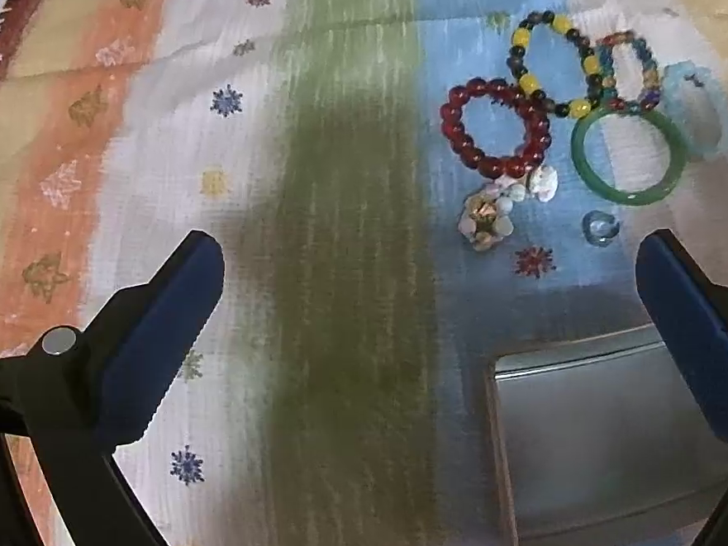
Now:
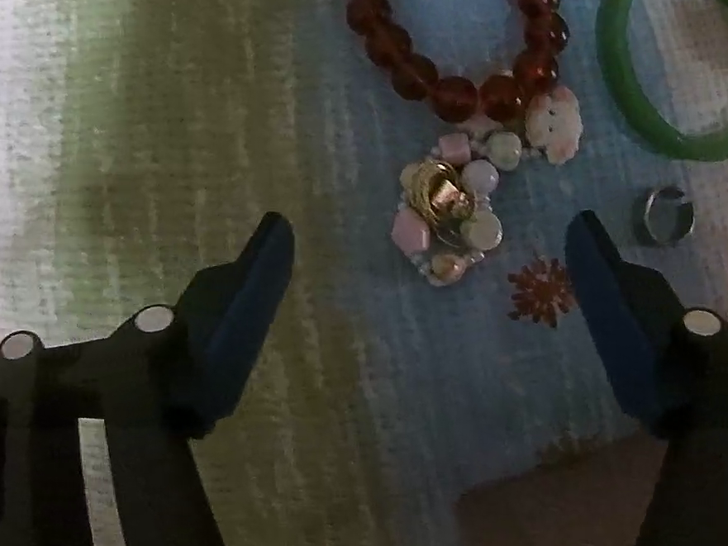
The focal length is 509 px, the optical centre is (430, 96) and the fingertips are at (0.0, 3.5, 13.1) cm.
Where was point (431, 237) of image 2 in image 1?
[477, 228]
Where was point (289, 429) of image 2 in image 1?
[391, 316]
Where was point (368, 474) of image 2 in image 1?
[429, 348]
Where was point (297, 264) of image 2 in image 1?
[410, 237]
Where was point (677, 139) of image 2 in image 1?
[615, 193]
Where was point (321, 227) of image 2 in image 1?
[424, 221]
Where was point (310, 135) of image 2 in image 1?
[422, 181]
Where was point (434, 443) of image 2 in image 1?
[467, 334]
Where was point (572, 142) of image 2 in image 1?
[551, 191]
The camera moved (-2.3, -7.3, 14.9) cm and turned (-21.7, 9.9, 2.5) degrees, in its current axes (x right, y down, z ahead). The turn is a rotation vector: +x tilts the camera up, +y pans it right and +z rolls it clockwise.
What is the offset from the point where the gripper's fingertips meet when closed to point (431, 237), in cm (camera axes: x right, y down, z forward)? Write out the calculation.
In image 1: (477, 228)
Lens distortion: small
With the camera's turn undone = (477, 228) rotated by (21.7, -9.9, -2.5) degrees = (389, 31)
Disparity in y = 31 − 237 = -206 px
Pixels from centre = 31 − 96 = -65 px
Depth = (focal length × move down − pixels from centre × move ahead) ÷ disparity = (509 × (-7.3) − (-65) × 14.9) ÷ (-206) = (-3715.7 − (-968.5)) ÷ (-206) = -2747.2 ÷ (-206) = 13.3 cm
Right of the camera = (x − centre x) × depth ÷ focal length = (431 − 430) × 13.3 ÷ 509 = 0.0 cm
Down from the camera = (y − centre y) × depth ÷ focal length = (237 − 96) × 13.3 ÷ 509 = 3.7 cm
From the fingertips = (right, down, depth) − fingertips = (0.0, 3.7, 13.3) − (0.0, 3.5, 13.1) = (0.0, 0.2, 0.2) cm
If I closed now, would that point be between the fingertips? yes
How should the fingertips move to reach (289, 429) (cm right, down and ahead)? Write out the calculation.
In image 1: (391, 316)
Lens distortion: too large to triangulate
Estimated depth ≈ 11.4 cm
Right of the camera ≈ -3.9 cm
Down from the camera ≈ 9.1 cm
From the fingertips = (right, down, depth) − fingertips = (-3.9, 9.1, 11.4) − (0.0, 3.5, 13.1) = (-3.9, 5.6, -1.7) cm
If I closed now, would that point be between the fingertips? no
